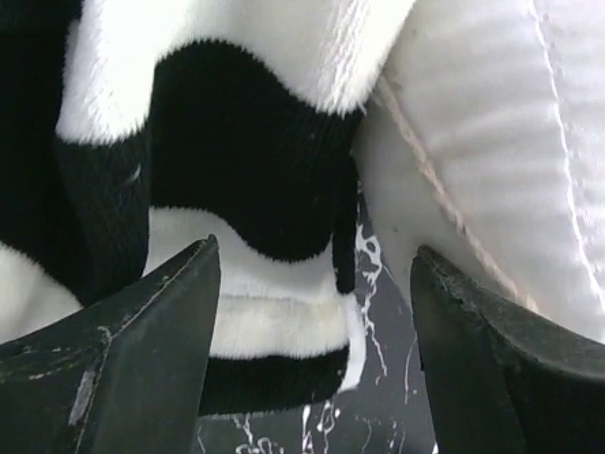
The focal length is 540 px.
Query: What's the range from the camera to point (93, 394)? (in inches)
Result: 2.9 inches
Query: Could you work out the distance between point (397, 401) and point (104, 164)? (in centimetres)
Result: 28.2 centimetres
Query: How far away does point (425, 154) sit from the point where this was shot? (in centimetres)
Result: 12.4 centimetres
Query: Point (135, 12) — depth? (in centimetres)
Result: 10.7 centimetres
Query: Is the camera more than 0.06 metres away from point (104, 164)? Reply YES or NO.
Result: YES
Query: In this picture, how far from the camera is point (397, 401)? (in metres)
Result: 0.345 metres
